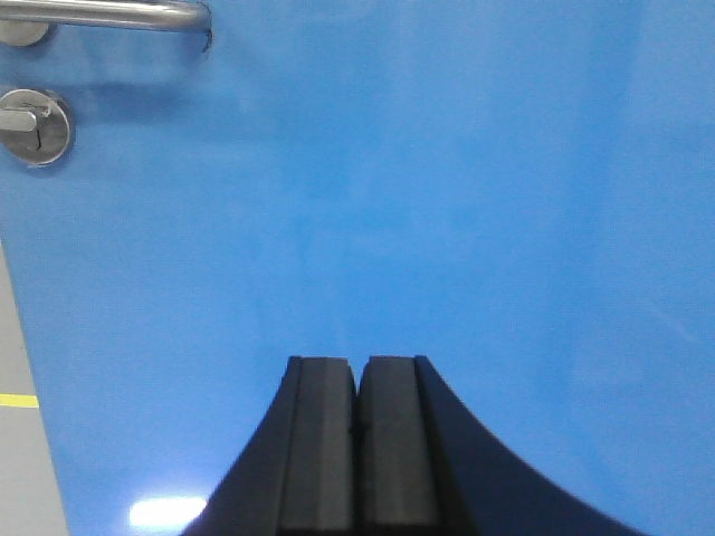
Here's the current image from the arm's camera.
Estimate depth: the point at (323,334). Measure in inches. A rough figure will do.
Approx. 19 inches.

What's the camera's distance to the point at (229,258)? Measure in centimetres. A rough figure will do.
Approx. 45 centimetres.

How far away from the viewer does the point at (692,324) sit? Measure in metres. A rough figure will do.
Approx. 0.48 metres.

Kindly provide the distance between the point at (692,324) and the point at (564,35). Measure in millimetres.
Approx. 276 millimetres.

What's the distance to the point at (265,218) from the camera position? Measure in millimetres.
Approx. 441 millimetres.

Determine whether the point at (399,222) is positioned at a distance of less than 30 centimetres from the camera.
No.

